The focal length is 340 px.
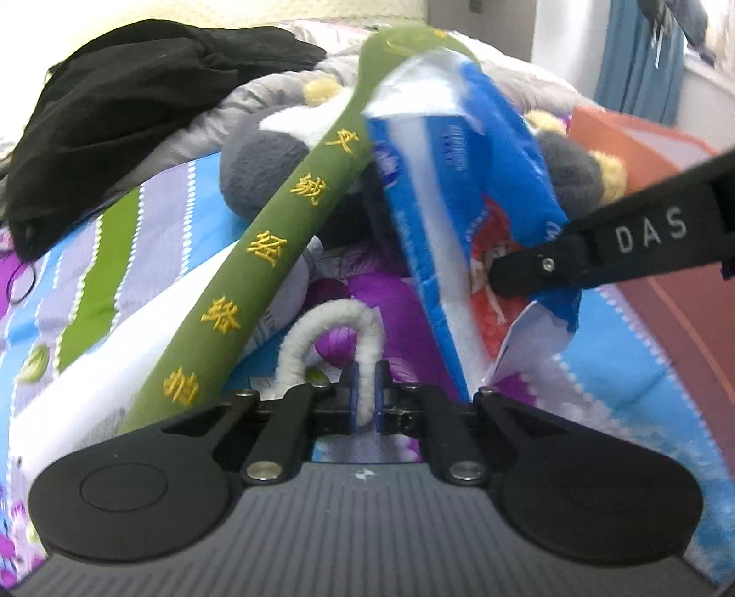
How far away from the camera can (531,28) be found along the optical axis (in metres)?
1.266

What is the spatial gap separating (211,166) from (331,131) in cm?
22.4

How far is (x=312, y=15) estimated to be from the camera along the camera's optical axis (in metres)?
1.257

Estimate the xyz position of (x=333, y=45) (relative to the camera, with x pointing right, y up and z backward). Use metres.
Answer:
(-0.088, 0.647, -0.742)

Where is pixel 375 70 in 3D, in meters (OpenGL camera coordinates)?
(0.006, 0.153, -0.204)

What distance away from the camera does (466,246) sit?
0.476 feet

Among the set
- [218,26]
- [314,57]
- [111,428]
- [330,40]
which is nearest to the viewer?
[111,428]

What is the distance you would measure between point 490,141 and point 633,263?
0.077 metres

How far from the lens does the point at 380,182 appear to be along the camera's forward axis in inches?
8.07

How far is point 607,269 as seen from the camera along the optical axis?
0.306 feet

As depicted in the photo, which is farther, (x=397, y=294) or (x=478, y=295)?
(x=397, y=294)

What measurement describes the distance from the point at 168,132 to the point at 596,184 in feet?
1.440

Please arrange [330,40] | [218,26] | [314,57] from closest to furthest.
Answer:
[314,57], [330,40], [218,26]

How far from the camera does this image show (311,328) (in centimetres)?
15.2

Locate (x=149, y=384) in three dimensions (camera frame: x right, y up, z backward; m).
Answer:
(-0.094, -0.041, -0.124)

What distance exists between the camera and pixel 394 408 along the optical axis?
99 millimetres

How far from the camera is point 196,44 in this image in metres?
0.325

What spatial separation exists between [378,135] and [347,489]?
0.120m

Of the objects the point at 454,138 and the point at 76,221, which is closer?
the point at 454,138

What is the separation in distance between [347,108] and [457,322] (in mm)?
147

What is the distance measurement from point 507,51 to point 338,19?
0.964 metres

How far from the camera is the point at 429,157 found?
0.131m

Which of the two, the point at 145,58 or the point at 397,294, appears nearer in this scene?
the point at 397,294
